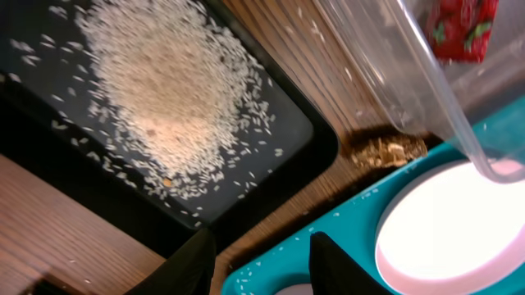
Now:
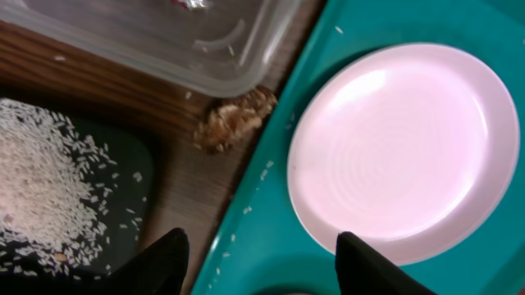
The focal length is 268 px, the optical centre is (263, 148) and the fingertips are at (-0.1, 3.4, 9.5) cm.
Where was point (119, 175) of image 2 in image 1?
[265, 144]
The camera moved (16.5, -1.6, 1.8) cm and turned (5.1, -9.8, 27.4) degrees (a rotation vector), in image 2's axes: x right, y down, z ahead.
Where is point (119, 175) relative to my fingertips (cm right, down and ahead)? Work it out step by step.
In image 1: (265, 144)
Lens distortion: small
Without the rotation = (265, 144) rotated by (-5.1, 9.8, -27.4) degrees = (313, 156)
Shift in x = 313 − 119 = 194 px
Pixels from centre = 313 − 263 = 50 px
Depth = (focal length × move right − pixels from centre × move ahead) / shift = (268 × 16.5 − 50 × 1.8) / 194 = (4422 − 90) / 194 = 4332 / 194 = 22.3 cm
Right of the camera = (x − centre x) × depth / focal length = (119 − 263) × 22.3 / 268 = -12.0 cm
Down from the camera = (y − centre y) × depth / focal length = (175 − 148) × 22.3 / 268 = 2.2 cm
Offset = (right, down, depth) − fingertips = (-12.0, 2.2, 22.3) − (-0.1, 3.4, 9.5) = (-11.9, -1.2, 12.8) cm
Is that point where the fingertips would close? no
